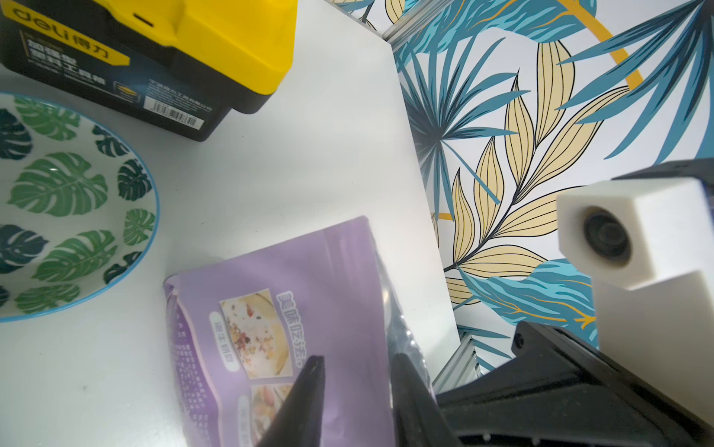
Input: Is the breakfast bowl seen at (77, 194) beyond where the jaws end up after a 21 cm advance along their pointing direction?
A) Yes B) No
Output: B
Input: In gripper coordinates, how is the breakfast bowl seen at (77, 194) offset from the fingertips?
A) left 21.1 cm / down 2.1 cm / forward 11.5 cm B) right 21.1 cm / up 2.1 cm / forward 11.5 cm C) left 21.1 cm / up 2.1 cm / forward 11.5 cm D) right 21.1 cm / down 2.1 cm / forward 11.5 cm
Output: C
